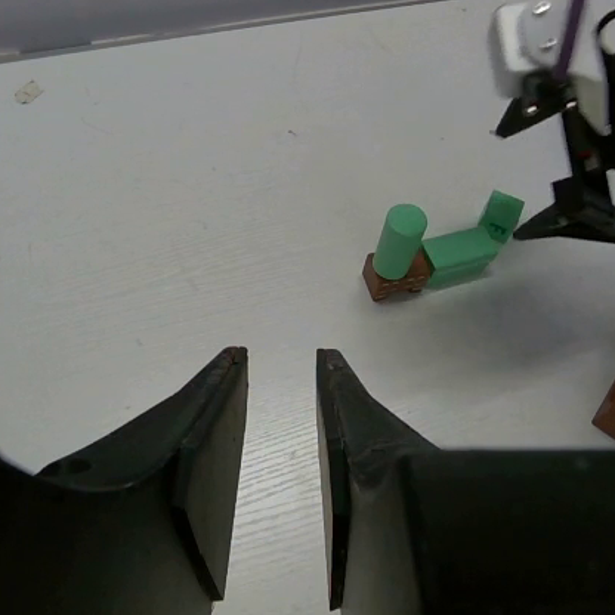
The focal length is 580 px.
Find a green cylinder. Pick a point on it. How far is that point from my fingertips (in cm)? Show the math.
Where the fingertips would meet: at (279, 360), depth ≈ 14.9 cm
Green cylinder: at (405, 223), depth ≈ 41.0 cm
Forward = object depth − fingertip depth = 41.0 − 14.9 = 26.1 cm
Right of the fingertips ≈ 7.9 cm
Down from the fingertips ≈ -6.7 cm
Distance = √(forward² + right² + down²) = √(26.1² + 7.9² + (-6.7)²) = 28.1 cm
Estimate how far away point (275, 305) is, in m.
0.472
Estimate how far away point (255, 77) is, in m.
0.606
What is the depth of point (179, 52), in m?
0.618
